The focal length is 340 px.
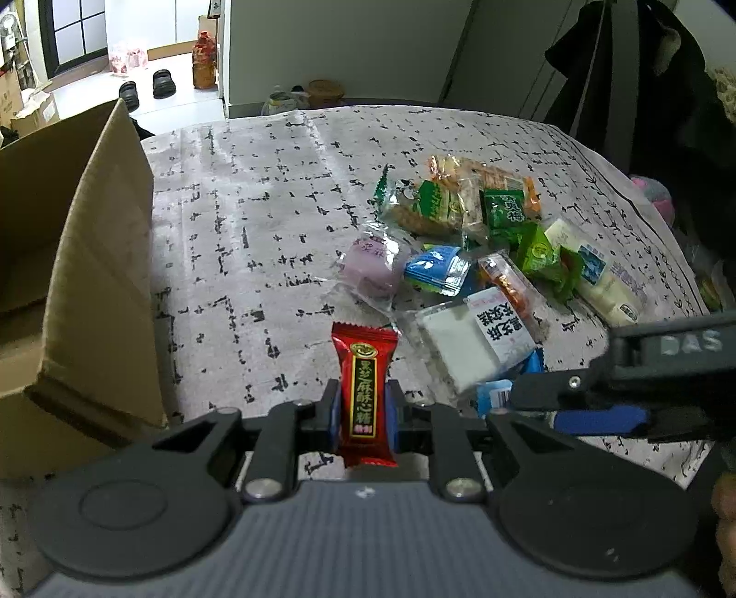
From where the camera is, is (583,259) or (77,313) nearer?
(77,313)

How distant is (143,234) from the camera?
0.559ft

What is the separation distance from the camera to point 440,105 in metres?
1.348

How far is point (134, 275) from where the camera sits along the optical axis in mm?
145

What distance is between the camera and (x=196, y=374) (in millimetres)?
169

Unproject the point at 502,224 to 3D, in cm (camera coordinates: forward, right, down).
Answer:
(24.2, 10.6, -6.3)

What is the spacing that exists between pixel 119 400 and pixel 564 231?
0.318 m

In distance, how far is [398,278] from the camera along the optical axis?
208 mm

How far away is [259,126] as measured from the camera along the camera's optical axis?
298mm

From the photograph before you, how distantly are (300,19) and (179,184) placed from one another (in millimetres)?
1064

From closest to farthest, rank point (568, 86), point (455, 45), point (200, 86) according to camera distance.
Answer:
point (568, 86) → point (455, 45) → point (200, 86)

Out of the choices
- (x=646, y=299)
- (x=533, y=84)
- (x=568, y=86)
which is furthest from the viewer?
(x=533, y=84)

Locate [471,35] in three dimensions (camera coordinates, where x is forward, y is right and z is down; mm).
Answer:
(1021, 438, -1111)

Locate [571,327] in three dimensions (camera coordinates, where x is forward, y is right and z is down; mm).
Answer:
(229, 159, 16)

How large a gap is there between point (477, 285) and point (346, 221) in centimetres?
10.8

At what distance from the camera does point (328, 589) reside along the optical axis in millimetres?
36

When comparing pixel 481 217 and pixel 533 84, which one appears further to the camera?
pixel 533 84

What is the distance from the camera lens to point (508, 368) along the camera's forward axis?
0.577 ft

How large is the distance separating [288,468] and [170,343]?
5.78 inches

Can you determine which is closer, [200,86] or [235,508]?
[235,508]

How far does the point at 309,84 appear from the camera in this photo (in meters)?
1.041

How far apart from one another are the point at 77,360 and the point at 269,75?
1282 mm

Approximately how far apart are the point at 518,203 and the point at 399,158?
0.122 meters
